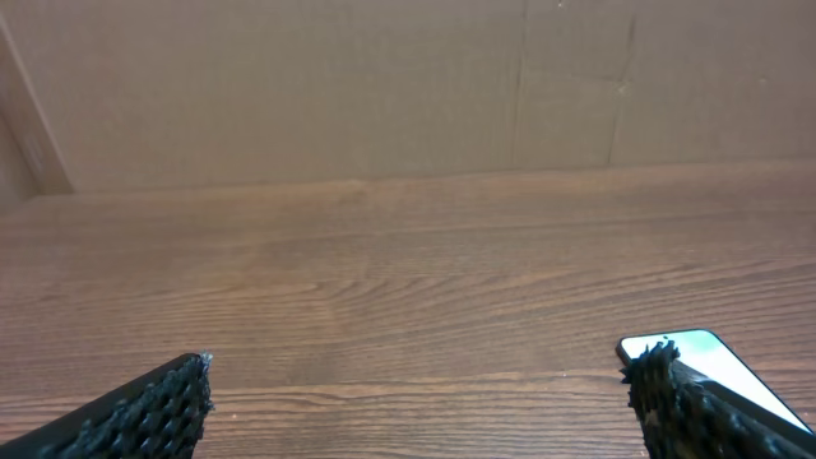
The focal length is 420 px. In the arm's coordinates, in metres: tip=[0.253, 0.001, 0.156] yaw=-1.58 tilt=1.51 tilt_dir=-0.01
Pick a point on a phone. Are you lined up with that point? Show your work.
Phone: pixel (706, 355)
Going straight down, the gripper lands: below the picture
Offset right in the picture ≈ 0.209 m
Offset up in the picture ≈ 0.145 m
Picture right, in the arm's axes = (cos(yaw), sin(yaw)) = (cos(-1.58), sin(-1.58)) = (-0.009, -1.000)
Picture up, in the arm's axes = (-sin(yaw), cos(yaw)) = (1.000, -0.009)
Move = offset right × picture right + offset up × picture up = 0.209 × (-0.009, -1.000) + 0.145 × (1.000, -0.009) = (0.143, -0.210) m
Target = tip + move = (0.253, 0.001) + (0.143, -0.210) = (0.396, -0.209) m
Distance to move = √(0.143² + (-0.210)²) = 0.254 m
Lined up (within 0.02 m)? 0.254 ≥ 0.02, so no
